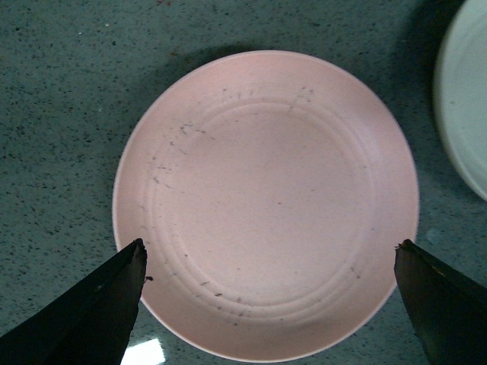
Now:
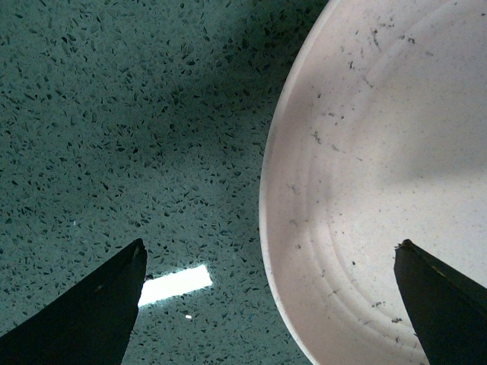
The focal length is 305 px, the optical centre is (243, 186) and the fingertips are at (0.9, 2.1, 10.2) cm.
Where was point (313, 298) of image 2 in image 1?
[158, 276]
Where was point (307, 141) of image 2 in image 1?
[149, 181]
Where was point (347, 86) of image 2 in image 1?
[171, 153]
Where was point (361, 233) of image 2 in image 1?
[188, 236]
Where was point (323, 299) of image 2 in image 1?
[165, 278]
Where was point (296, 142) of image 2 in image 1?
[142, 181]
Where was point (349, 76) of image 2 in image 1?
[171, 148]
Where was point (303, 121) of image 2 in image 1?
[146, 171]
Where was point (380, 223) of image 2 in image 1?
[199, 229]
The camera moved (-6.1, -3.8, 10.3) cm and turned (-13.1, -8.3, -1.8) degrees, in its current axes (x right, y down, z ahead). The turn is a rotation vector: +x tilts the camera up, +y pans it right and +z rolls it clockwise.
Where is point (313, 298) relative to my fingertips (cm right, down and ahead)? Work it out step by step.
Match in image 1: (158, 276)
Lens distortion: small
Corrected for the turn = (158, 276) rotated by (13.1, 8.3, 1.8) degrees = (205, 200)
Parallax in x = 205 - 313 = -108 px
Pixels from centre = 205 - 243 = -38 px
Depth = (focal length · move right - pixels from centre · move ahead) / parallax = (305 · (-6.1) - (-38) · 10.3) / (-108) = (-1860.5 - (-391.4)) / (-108) = -1469.1 / (-108) = 13.6 cm
Right of the camera = (x - centre x) · depth / focal length = (313 - 243) · 13.6 / 305 = 3.1 cm
Down from the camera = (y - centre y) · depth / focal length = (298 - 186) · 13.6 / 305 = 5.0 cm
Offset = (right, down, depth) - fingertips = (3.1, 5.0, 13.6) - (0.9, 2.1, 10.2) = (2.2, 2.9, 3.4) cm
Between the fingers? no
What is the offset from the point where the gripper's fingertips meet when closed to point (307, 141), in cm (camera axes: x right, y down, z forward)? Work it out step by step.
Match in image 1: (149, 181)
Lens distortion: small
Corrected for the turn = (149, 181) rotated by (13.1, 8.3, 1.8) degrees = (195, 109)
Parallax in x = 195 - 307 = -112 px
Pixels from centre = 195 - 243 = -48 px
Depth = (focal length · move right - pixels from centre · move ahead) / parallax = (305 · (-6.1) - (-48) · 10.3) / (-112) = (-1860.5 - (-494.4)) / (-112) = -1366.1 / (-112) = 12.2 cm
Right of the camera = (x - centre x) · depth / focal length = (307 - 243) · 12.2 / 305 = 2.6 cm
Down from the camera = (y - centre y) · depth / focal length = (141 - 186) · 12.2 / 305 = -1.8 cm
Offset = (right, down, depth) - fingertips = (2.6, -1.8, 12.2) - (0.9, 2.1, 10.2) = (1.7, -3.9, 2.0) cm
Between the fingers? no
